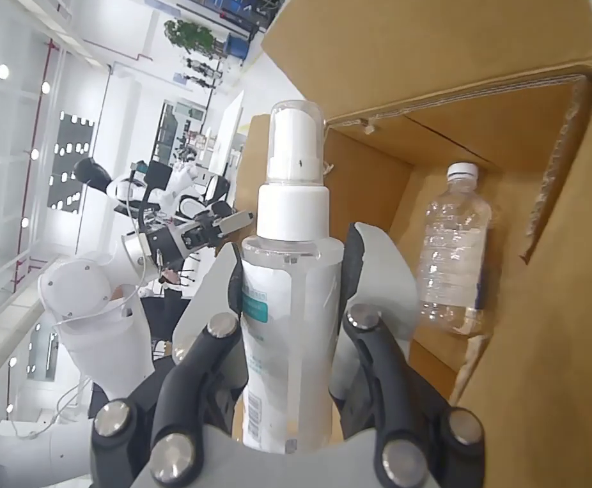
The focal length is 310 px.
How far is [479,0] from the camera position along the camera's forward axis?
13.4 centimetres

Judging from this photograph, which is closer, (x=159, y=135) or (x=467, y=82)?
(x=467, y=82)

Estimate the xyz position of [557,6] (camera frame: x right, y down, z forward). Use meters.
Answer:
(0.105, -0.096, 0.111)

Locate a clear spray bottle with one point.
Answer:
[288, 257]

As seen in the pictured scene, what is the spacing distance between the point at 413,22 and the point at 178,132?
312.59 inches

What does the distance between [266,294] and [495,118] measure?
209 mm

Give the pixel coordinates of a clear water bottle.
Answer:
(452, 252)

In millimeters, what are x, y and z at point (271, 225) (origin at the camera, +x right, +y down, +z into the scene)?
(-9, -7, 109)

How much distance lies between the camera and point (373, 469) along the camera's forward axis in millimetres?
58

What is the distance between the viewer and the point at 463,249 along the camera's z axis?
1.031ft

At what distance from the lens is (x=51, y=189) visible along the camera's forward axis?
22.726 ft

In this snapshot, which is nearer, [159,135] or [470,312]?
[470,312]

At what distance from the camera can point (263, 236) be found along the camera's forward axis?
111 mm

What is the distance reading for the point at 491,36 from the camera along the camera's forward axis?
0.146 m

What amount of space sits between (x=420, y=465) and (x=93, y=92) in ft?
28.916

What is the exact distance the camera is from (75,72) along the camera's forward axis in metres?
6.528

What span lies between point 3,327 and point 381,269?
356.68 inches

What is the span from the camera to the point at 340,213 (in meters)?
0.417

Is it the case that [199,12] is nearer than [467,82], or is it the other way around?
[467,82]
